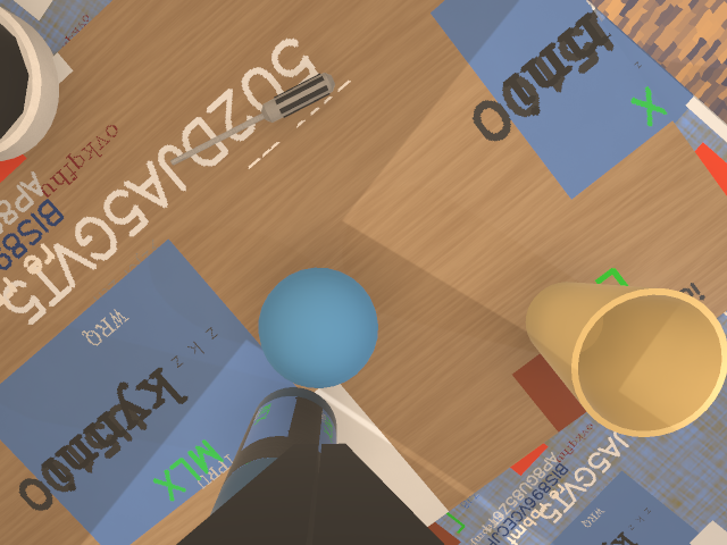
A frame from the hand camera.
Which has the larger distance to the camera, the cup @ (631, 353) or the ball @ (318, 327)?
the cup

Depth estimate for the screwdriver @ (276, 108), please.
~10.7 in

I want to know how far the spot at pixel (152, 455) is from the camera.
~12.2 in

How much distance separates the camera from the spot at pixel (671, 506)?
~13.1 in

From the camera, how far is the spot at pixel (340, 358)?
~9.5 in

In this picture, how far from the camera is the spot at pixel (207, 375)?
~12.0 in

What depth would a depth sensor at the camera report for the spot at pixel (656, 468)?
~12.9 in

